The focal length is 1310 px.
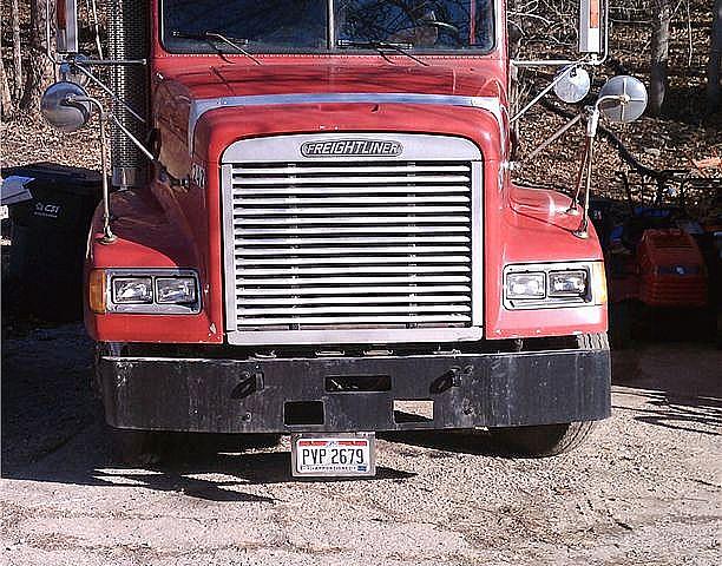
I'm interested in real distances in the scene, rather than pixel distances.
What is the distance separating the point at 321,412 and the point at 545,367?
1049 millimetres

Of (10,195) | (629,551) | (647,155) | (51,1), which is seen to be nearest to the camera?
(629,551)

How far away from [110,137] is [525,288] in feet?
9.62

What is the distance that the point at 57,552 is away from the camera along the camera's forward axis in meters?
5.51

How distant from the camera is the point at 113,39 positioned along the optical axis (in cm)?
735

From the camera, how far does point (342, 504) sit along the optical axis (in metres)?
6.21

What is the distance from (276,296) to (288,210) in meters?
0.39

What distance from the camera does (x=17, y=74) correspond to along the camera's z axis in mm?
23281

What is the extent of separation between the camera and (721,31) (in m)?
21.5

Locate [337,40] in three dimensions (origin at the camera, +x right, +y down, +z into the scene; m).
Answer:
(-0.12, -1.29, 6.95)

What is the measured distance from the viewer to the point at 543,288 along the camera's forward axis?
238 inches

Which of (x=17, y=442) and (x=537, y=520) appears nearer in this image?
(x=537, y=520)

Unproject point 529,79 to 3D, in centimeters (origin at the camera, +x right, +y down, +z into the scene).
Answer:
(261, -316, 2031)

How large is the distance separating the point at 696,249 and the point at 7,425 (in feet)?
17.3

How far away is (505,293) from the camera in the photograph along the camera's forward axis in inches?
236

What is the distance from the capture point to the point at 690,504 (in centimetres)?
617

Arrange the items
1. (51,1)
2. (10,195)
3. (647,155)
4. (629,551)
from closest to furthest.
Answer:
1. (629,551)
2. (51,1)
3. (10,195)
4. (647,155)

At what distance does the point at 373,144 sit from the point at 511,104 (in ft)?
7.49

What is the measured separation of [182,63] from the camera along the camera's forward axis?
23.0 feet

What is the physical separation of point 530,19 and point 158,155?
13.4 metres

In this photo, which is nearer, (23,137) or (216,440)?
(216,440)

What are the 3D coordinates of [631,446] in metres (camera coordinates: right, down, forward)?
(1.49, 0.90, 7.18)
